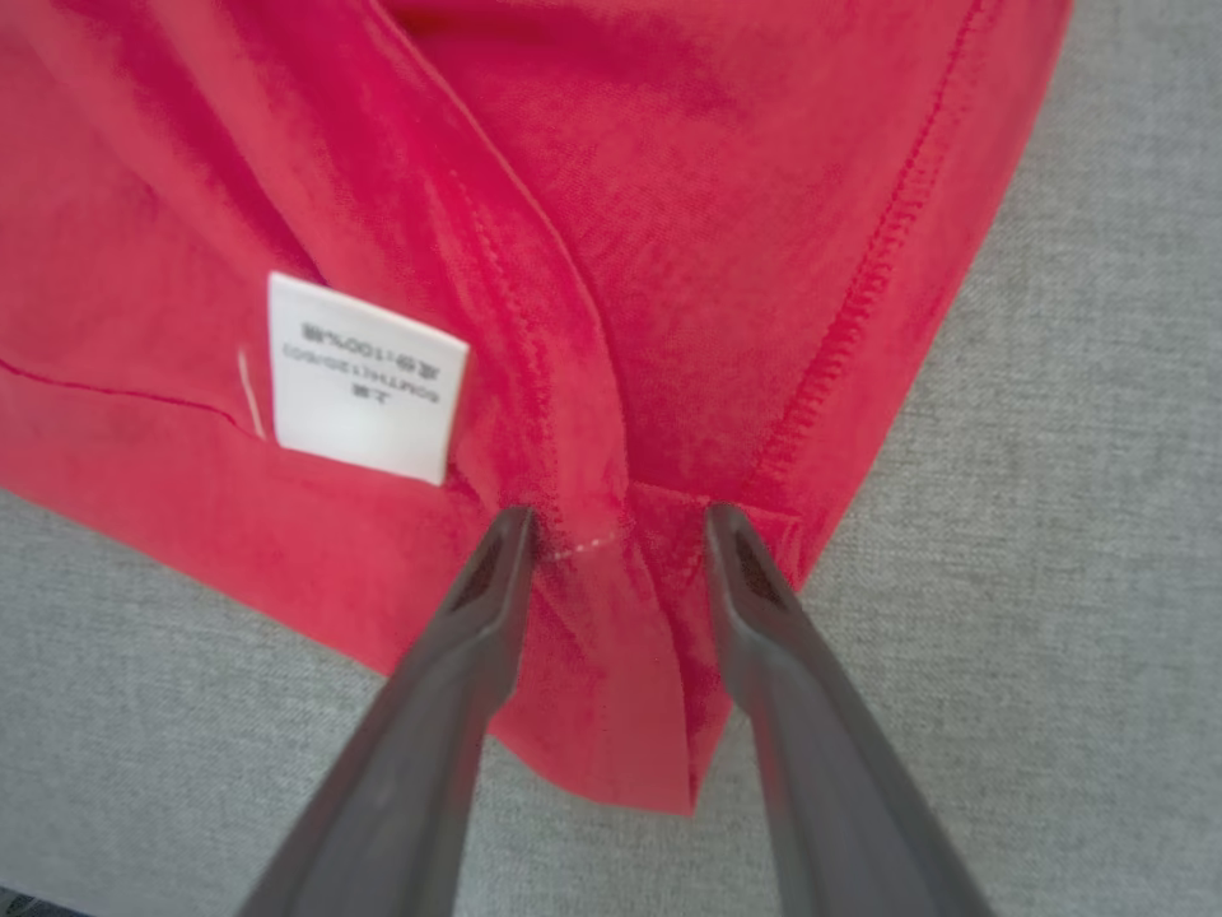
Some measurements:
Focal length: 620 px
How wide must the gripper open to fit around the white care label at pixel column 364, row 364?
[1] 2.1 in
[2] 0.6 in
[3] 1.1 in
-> [3]
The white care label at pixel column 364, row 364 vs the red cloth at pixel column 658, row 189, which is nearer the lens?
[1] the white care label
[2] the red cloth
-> [1]
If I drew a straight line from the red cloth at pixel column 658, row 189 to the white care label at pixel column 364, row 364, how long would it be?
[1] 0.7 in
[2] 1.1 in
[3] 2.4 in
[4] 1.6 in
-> [3]
